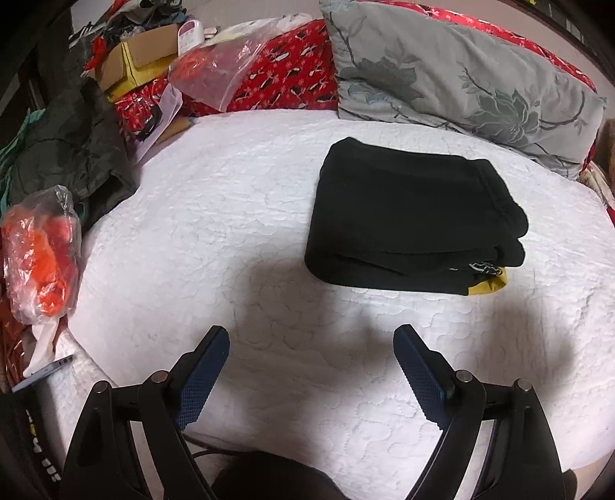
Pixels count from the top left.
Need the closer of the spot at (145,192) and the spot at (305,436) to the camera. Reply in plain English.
The spot at (305,436), I think.

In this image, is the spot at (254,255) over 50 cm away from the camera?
No

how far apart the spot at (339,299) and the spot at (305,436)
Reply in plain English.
12.5 cm or so.

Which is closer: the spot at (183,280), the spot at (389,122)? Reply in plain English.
The closer one is the spot at (183,280).

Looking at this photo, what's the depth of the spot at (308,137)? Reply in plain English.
41.2 cm from the camera.

